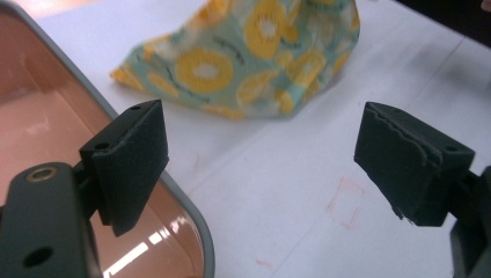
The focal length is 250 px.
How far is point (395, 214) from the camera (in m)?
0.23
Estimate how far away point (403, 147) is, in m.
0.07
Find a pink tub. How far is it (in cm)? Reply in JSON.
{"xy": [35, 116], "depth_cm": 22.0}
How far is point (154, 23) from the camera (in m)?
0.33
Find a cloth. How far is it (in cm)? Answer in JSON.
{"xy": [249, 57], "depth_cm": 23.4}
